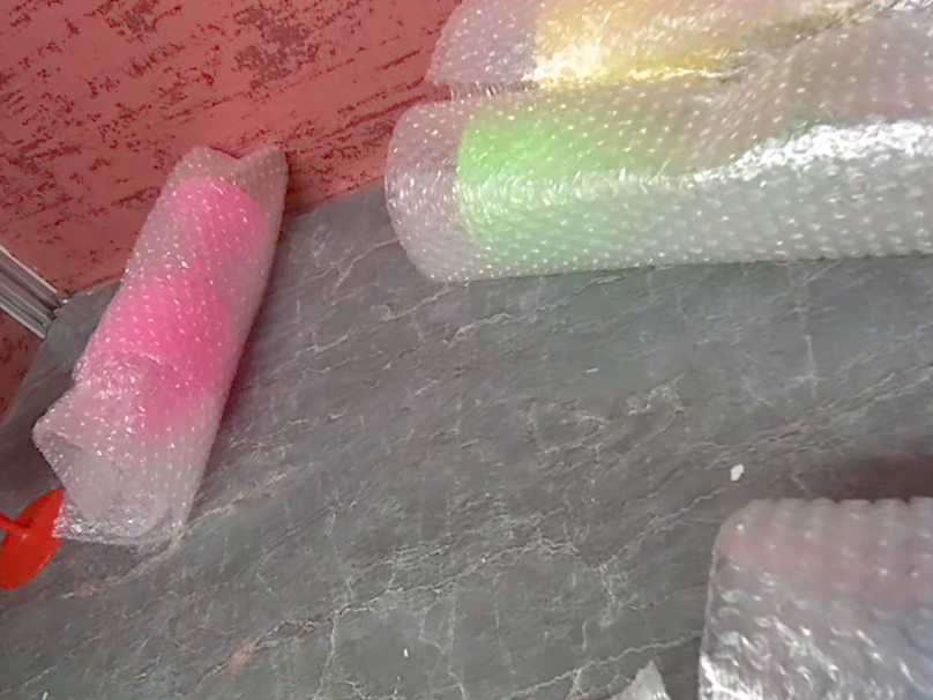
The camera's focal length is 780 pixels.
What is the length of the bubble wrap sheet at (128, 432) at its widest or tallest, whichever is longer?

28.3cm

